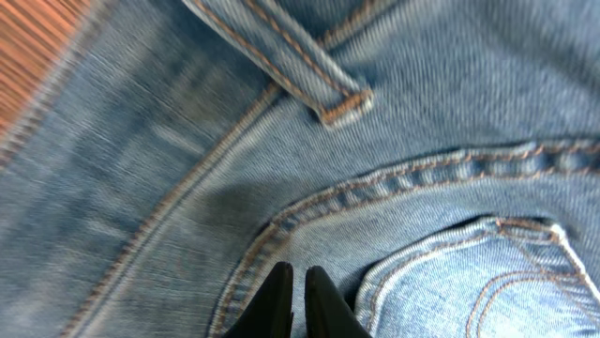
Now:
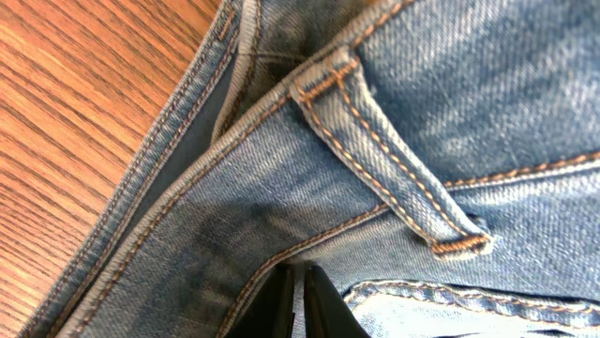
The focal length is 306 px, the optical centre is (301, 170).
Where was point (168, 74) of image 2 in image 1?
out of view
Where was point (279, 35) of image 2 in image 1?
out of view
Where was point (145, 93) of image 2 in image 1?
out of view
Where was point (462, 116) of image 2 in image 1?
out of view
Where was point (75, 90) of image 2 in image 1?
out of view
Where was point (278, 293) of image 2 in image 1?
on the gripper
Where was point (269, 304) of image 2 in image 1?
on the gripper
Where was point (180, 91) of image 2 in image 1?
out of view
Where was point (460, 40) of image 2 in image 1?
out of view
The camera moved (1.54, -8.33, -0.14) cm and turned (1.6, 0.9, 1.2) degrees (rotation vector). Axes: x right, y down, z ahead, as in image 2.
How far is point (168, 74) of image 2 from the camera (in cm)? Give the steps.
In image 1: out of view, so can't triangulate
Estimated depth: about 10.1 cm
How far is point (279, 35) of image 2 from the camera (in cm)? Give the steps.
In image 1: out of view, so can't triangulate
Estimated depth: about 8.9 cm
